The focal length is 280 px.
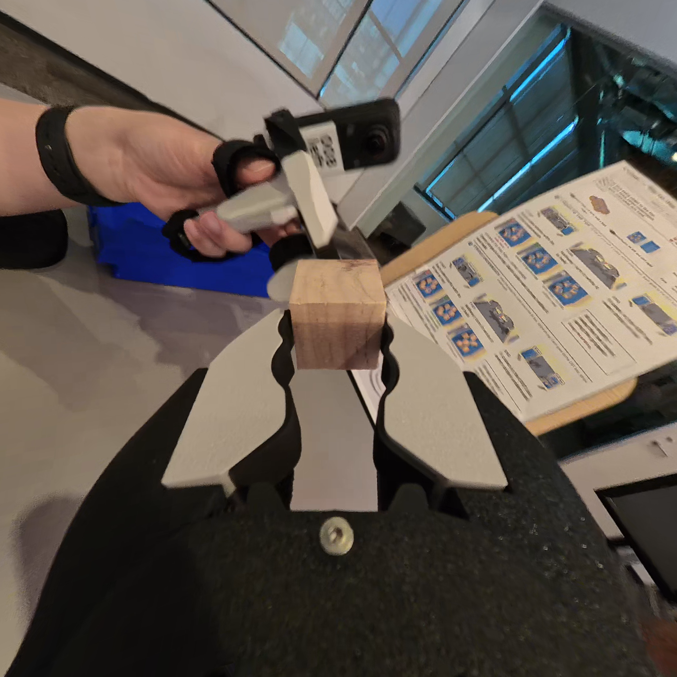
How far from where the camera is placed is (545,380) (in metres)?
0.375

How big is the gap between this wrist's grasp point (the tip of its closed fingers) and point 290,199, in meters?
0.066

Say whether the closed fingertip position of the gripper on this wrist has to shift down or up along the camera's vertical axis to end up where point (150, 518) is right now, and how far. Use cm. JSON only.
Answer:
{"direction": "down", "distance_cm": 4.4}

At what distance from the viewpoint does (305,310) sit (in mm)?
114

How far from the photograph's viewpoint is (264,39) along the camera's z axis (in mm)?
2138

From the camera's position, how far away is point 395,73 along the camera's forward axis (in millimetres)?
2700

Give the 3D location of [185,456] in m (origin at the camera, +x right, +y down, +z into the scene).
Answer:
(-0.035, 0.027, 0.065)

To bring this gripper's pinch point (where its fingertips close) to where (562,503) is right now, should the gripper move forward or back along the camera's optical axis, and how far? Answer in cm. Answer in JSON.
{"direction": "back", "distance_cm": 8.5}

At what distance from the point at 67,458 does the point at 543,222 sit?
2.075ft

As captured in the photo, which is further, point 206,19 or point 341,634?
point 206,19

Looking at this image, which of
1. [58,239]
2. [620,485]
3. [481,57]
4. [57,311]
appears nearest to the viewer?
[57,311]

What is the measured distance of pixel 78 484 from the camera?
0.228 meters

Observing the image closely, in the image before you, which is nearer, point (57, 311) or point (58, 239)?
point (57, 311)

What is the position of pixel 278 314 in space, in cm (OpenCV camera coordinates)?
(-2.5, -1.0, 11.9)

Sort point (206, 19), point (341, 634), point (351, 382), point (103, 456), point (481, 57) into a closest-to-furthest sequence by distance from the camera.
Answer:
point (341, 634) < point (103, 456) < point (351, 382) < point (206, 19) < point (481, 57)

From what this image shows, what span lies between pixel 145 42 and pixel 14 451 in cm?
282.3

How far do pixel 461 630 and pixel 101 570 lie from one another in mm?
57

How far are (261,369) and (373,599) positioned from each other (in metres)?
0.064

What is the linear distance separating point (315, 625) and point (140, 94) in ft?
10.208

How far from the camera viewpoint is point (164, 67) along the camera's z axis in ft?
6.568

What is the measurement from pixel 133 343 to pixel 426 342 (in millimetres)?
338

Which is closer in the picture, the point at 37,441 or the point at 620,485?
the point at 37,441

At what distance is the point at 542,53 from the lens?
3109 mm

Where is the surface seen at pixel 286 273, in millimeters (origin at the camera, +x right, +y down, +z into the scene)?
(-39, -49, 213)

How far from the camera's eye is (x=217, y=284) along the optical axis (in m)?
0.424

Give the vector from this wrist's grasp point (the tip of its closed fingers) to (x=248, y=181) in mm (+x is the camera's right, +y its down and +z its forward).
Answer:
(-54, -85, 29)

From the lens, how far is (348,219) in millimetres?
3505
